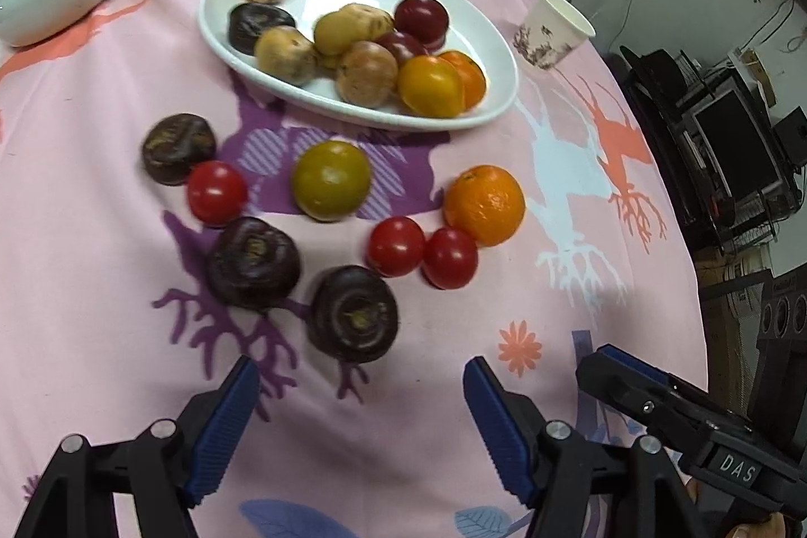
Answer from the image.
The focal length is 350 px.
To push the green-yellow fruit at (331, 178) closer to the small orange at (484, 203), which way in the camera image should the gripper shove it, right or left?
right
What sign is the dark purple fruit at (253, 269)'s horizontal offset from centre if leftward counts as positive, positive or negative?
positive
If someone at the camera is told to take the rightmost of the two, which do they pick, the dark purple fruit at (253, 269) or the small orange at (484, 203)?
the small orange
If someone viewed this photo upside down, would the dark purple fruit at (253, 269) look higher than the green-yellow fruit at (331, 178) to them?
yes
